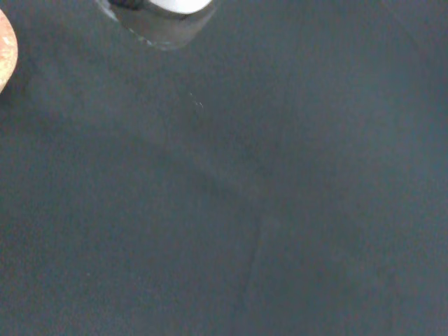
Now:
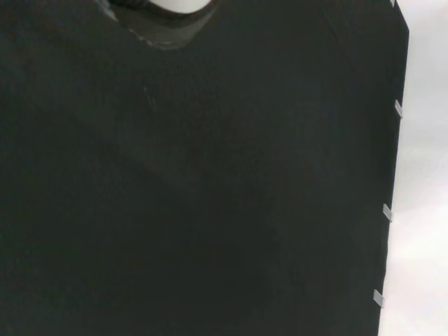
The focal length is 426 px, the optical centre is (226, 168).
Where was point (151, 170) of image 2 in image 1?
[208, 173]
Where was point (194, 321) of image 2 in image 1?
[277, 323]
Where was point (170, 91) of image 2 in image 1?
[216, 92]
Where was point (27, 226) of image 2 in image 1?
[94, 240]
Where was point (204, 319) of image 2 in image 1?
[286, 321]
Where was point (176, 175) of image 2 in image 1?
[234, 175]
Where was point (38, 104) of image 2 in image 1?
[89, 123]
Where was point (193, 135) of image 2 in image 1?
[246, 133]
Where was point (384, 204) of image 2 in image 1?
out of view
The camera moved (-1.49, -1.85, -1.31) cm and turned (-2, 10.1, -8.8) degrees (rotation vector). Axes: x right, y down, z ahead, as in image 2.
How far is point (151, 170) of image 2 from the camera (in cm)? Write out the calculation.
In image 1: (208, 173)
Lens distortion: small
With the camera's turn undone = (208, 173) rotated by (2, -10.1, 8.8) degrees = (132, 149)
Shift in y = 149 - 170 = -21 px
Pixels from centre = 149 - 168 = -19 px
Depth = (focal length * move down - pixels from centre * move ahead) / shift = (426 * (-1.85) - (-19) * (-1.31)) / (-21) = (-788.1 - 24.89) / (-21) = -812.99 / (-21) = 38.7 cm
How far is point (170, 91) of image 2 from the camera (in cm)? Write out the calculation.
In image 1: (216, 92)
Lens distortion: small
With the camera's turn undone = (216, 92) rotated by (2, -10.1, 8.8) degrees = (153, 69)
Shift in y = 69 - 91 = -22 px
Pixels from centre = 69 - 168 = -99 px
Depth = (focal length * move down - pixels from centre * move ahead) / shift = (426 * (-1.85) - (-99) * (-1.31)) / (-22) = (-788.1 - 129.69) / (-22) = -917.79 / (-22) = 41.7 cm
